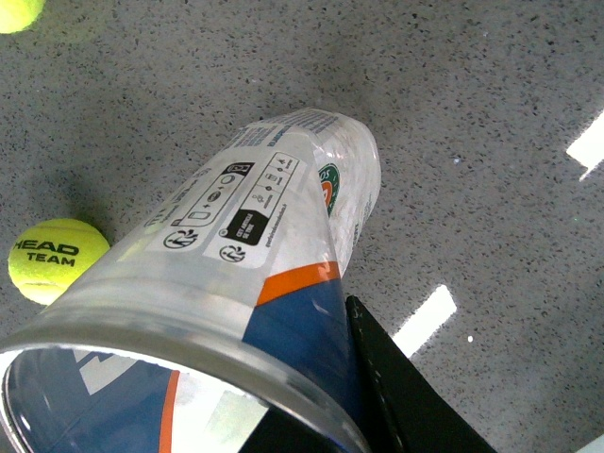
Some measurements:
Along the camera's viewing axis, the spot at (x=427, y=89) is 24 cm out.
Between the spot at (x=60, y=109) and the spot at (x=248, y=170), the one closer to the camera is the spot at (x=248, y=170).
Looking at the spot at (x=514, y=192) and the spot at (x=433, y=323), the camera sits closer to the spot at (x=514, y=192).
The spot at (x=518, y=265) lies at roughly 27 cm from the camera.
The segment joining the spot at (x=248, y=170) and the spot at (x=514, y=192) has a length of 22 cm.
